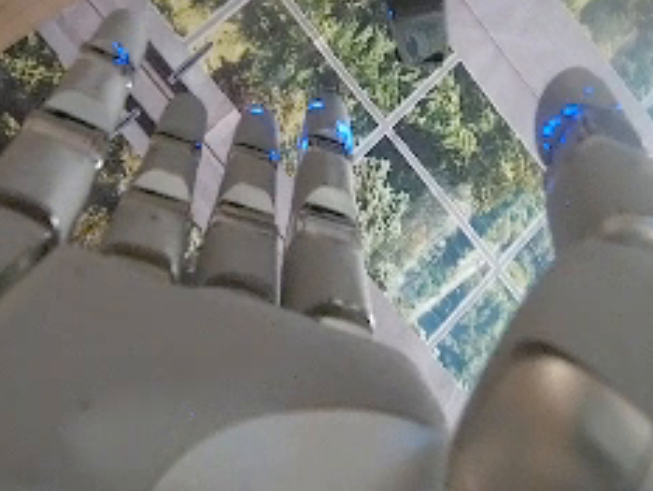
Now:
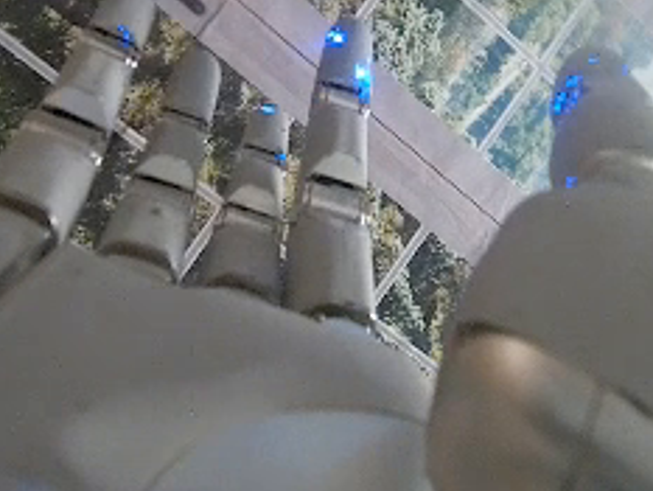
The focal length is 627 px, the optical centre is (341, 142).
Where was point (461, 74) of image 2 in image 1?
[418, 260]
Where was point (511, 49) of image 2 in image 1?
[470, 244]
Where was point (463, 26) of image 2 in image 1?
[427, 213]
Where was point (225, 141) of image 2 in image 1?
hidden
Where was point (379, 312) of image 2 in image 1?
out of view
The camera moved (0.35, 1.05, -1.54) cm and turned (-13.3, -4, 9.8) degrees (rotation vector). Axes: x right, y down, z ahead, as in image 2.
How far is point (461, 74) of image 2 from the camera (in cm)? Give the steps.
Same point in image 1: (418, 260)
Lens distortion: small, but non-square pixels can throw off triangulation
Depth ≈ 69.3 cm
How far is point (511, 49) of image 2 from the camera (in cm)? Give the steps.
Same point in image 1: (470, 244)
Lens distortion: small, but non-square pixels can throw off triangulation
Depth ≈ 70.0 cm
